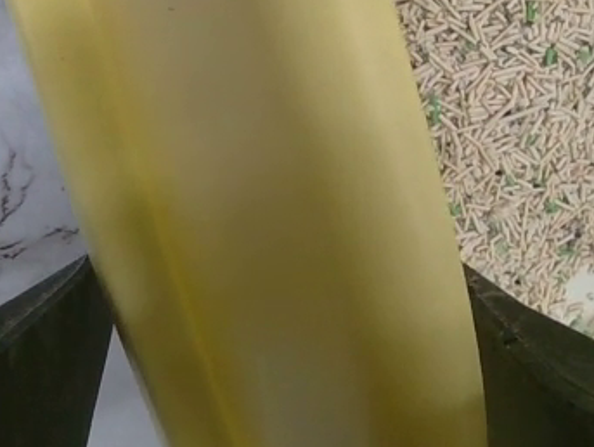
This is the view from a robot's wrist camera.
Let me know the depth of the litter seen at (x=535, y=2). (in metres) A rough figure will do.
Approximately 0.22 m.
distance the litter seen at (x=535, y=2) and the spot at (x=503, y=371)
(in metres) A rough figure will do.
Approximately 0.16 m.
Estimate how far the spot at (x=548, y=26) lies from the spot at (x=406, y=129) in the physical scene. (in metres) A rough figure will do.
Approximately 0.16 m.
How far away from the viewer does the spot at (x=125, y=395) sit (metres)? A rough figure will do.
Approximately 0.21 m.
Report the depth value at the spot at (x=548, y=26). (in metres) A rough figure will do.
Approximately 0.22 m.
